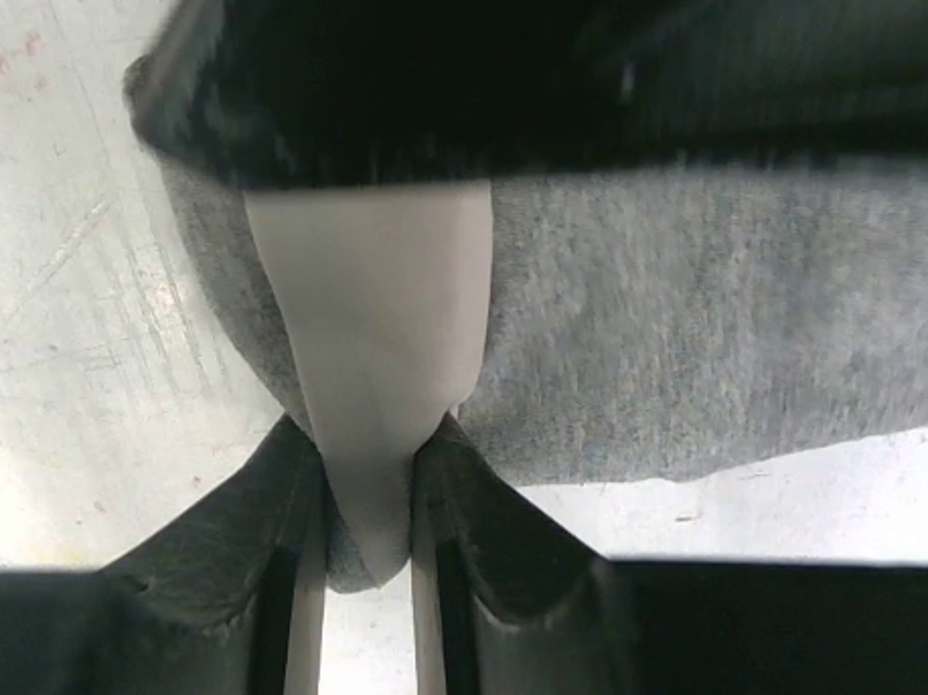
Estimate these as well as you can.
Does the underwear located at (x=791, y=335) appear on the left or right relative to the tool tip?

right

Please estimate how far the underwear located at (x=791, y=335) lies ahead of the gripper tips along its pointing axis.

approx. 1.1 centimetres

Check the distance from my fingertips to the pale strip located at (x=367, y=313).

approx. 3.3 centimetres

